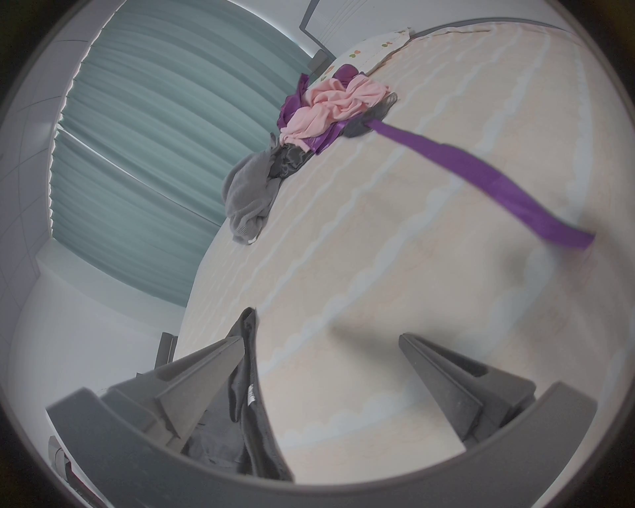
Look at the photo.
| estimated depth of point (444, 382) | 0.047 metres. |
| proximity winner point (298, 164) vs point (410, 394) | Point (410, 394). |
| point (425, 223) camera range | 0.102 metres. |
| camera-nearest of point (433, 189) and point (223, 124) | Point (433, 189). |
